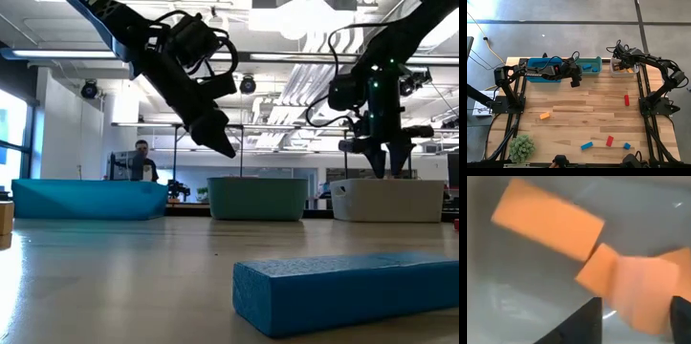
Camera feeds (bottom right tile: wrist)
How much further from the camera does the spot at pixel 475,233 appear to be than the spot at pixel 684,317 (cm)?
=> Relative to the spot at pixel 684,317, the spot at pixel 475,233 is further back by 10.4cm.
How much further from the camera does the spot at pixel 476,291 appear to be than the spot at pixel 583,338 (cm)?
=> Relative to the spot at pixel 583,338, the spot at pixel 476,291 is further back by 12.1cm.
How much further from the camera does the spot at pixel 628,342 appear to be than the spot at pixel 593,326 (cm)?
=> Relative to the spot at pixel 593,326, the spot at pixel 628,342 is further back by 12.1cm.
the depth at the spot at pixel 521,327 (cm)?
=> The spot at pixel 521,327 lies at roughly 19.3cm from the camera.
Judging from the image, how far is the spot at pixel 628,342 from the spot at pixel 684,317 (cm)?
=> Straight-line distance, the spot at pixel 628,342 to the spot at pixel 684,317: 12.7cm.
